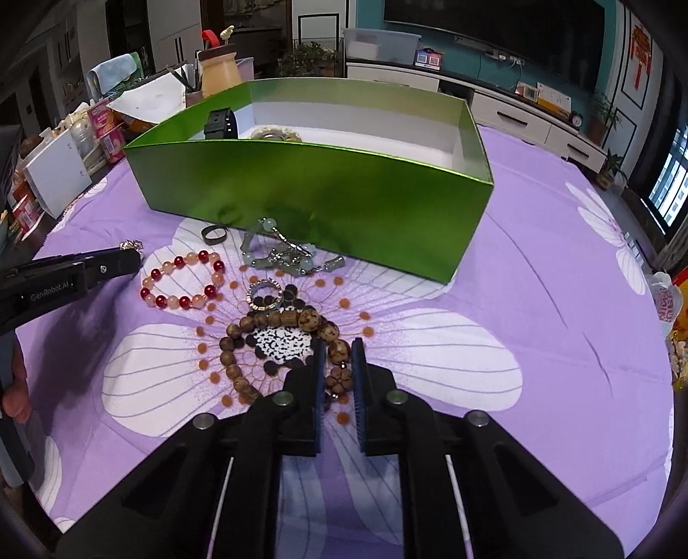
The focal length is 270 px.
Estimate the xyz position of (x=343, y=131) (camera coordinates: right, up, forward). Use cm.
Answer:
(0.5, 18.6, 29.6)

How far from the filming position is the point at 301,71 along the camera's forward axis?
4.790 ft

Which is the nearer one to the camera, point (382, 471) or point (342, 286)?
point (382, 471)

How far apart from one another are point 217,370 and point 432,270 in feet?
0.44

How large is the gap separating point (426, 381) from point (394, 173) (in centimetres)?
10.2

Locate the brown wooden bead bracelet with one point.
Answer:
(275, 323)

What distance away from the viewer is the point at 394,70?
4.157 feet

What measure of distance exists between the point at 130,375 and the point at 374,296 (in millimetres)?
159

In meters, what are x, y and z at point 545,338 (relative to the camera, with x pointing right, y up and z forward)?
(0.136, -0.039, 0.133)

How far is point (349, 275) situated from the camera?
0.16 meters

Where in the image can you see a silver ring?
(263, 296)

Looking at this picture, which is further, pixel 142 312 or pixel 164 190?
pixel 164 190

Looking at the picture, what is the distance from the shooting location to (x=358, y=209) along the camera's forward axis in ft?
0.45

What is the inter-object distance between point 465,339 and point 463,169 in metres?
0.13

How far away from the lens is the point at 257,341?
13.4cm

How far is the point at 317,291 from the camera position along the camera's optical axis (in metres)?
0.15

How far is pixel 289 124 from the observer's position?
30.8 cm

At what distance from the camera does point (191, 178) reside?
0.16 m

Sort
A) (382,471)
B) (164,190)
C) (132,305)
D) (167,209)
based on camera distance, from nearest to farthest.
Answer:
(382,471)
(132,305)
(164,190)
(167,209)
